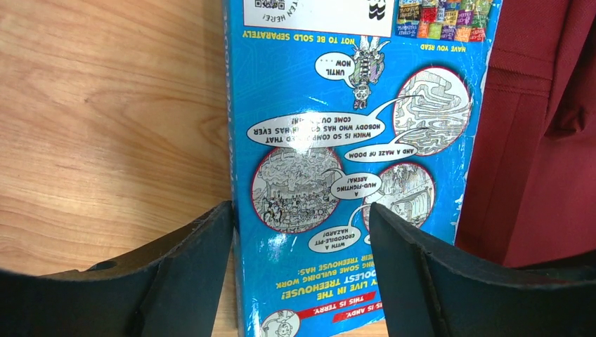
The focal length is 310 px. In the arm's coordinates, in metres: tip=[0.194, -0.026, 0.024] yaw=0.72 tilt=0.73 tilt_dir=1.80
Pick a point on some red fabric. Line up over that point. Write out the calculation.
Red fabric: pixel (528, 212)
Going straight down, the gripper lands at: (300, 206)
Offset right in the picture ≈ 0.194 m
Offset up in the picture ≈ -0.033 m
Picture right, in the arm's axes = (cos(yaw), sin(yaw)) = (cos(0.72), sin(0.72)) = (0.752, 0.659)
Picture up, in the arm's axes = (-sin(yaw), cos(yaw)) = (-0.659, 0.752)
Move = offset right * picture right + offset up * picture up = 0.194 * (0.752, 0.659) + (-0.033) * (-0.659, 0.752) = (0.168, 0.103) m
Goal = tip + move = (0.194, -0.026) + (0.168, 0.103) = (0.362, 0.077) m
Length of the move = sqrt(0.168^2 + 0.103^2) = 0.197 m
Lined up to begin with (within 0.02 m)? 0.197 >= 0.02, so no
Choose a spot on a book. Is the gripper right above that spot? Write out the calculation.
Book: pixel (356, 73)
Going straight down, the gripper lands at: (300, 206)
Offset right in the picture ≈ 0.023 m
Offset up in the picture ≈ 0.063 m
Picture right, in the arm's axes = (cos(yaw), sin(yaw)) = (cos(0.72), sin(0.72)) = (0.752, 0.659)
Picture up, in the arm's axes = (-sin(yaw), cos(yaw)) = (-0.659, 0.752)
Move = offset right * picture right + offset up * picture up = 0.023 * (0.752, 0.659) + 0.063 * (-0.659, 0.752) = (-0.024, 0.063) m
Goal = tip + move = (0.194, -0.026) + (-0.024, 0.063) = (0.170, 0.037) m
Length of the move = sqrt((-0.024)^2 + 0.063^2) = 0.067 m
Lined up (within 0.02 m)? 0.067 >= 0.02, so no
